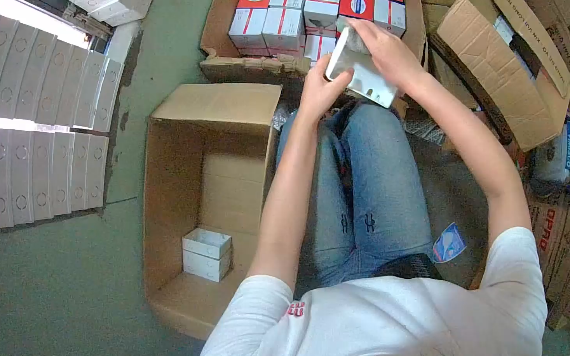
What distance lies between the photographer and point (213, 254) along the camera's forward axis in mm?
672

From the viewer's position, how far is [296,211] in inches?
14.90

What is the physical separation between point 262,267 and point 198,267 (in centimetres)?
45.5

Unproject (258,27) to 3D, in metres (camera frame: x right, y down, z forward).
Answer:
(-0.084, -0.510, 0.694)

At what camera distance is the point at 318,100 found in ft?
1.23

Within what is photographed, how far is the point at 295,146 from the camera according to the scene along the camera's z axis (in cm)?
38.7

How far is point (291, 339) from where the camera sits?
217 millimetres

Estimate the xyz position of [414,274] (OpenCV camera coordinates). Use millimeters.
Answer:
(262, 195, 405)

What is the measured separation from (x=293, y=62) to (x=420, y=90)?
0.38 meters

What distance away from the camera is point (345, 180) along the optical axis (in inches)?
19.19

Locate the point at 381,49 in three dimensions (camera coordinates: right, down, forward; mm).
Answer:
(147, -189, 299)

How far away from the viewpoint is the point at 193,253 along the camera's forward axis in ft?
2.24

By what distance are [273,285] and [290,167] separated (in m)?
0.18

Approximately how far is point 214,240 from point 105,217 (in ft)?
1.32

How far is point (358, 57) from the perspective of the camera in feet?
1.28

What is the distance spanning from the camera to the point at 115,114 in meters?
0.35

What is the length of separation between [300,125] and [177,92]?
1.112 ft
